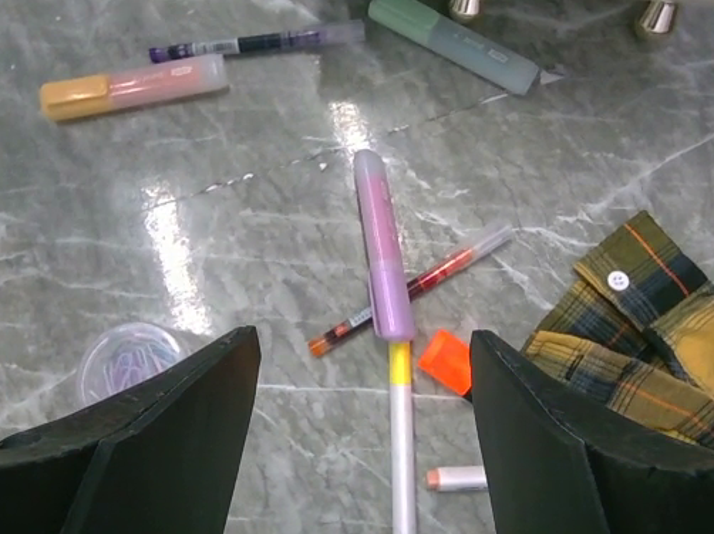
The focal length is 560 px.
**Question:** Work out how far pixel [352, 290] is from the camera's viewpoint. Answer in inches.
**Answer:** 13.6

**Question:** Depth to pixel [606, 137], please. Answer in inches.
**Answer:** 14.1

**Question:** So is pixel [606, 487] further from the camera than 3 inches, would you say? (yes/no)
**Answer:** No.

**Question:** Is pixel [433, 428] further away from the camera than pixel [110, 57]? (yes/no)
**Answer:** No.

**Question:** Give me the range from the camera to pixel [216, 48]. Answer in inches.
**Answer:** 14.5

